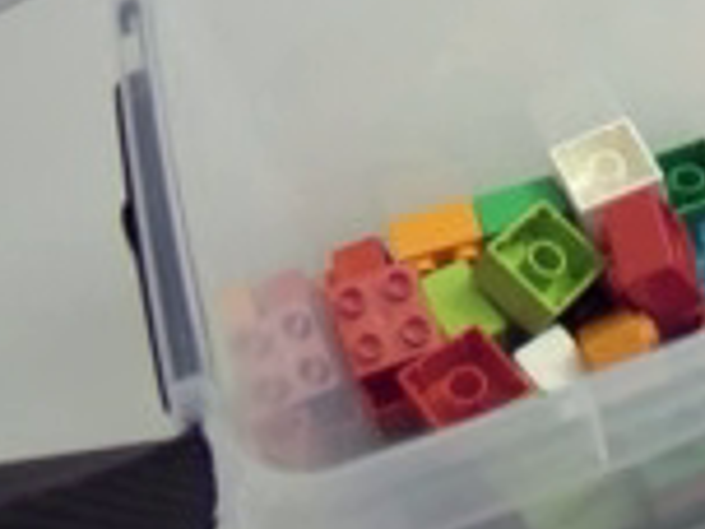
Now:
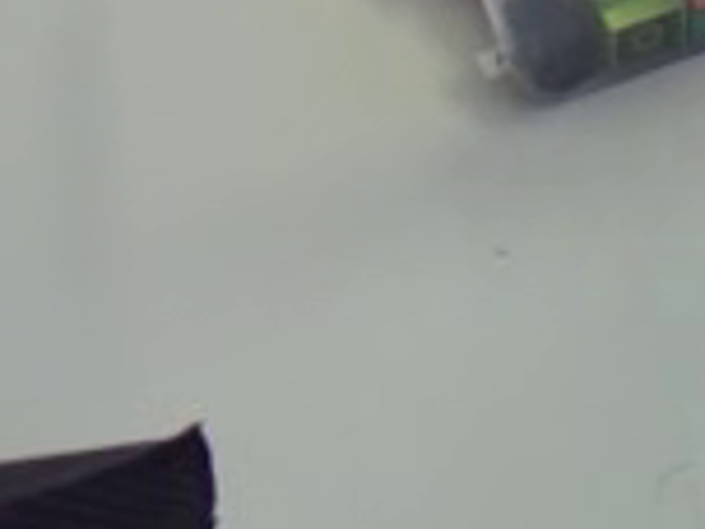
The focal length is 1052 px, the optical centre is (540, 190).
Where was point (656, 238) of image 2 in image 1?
out of view
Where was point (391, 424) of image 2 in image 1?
out of view
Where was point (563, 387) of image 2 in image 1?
out of view
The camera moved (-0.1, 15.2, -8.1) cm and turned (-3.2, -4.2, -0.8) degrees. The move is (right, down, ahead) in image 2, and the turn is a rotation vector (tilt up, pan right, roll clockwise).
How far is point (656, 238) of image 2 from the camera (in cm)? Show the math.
Same point in image 1: out of view, so can't triangulate
Depth ~ 37.5 cm
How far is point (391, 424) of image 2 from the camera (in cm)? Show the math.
Same point in image 1: out of view, so can't triangulate
Depth ~ 34.7 cm
